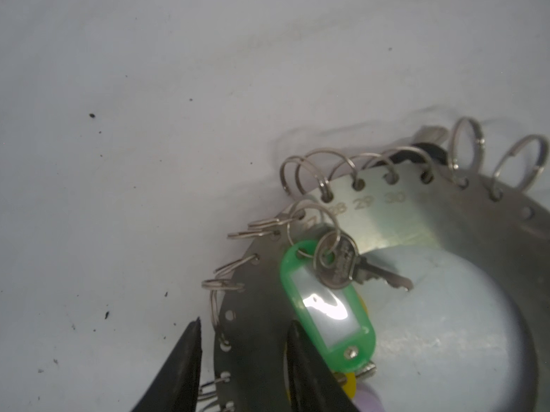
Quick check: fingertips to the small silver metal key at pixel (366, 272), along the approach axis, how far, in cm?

around 0.5 cm

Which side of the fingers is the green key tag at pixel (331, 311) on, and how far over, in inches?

right by 1.3 in

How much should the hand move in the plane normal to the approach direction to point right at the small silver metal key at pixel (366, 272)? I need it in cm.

right by 4.6 cm, up by 2.6 cm

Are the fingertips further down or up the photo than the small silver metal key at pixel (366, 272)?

down

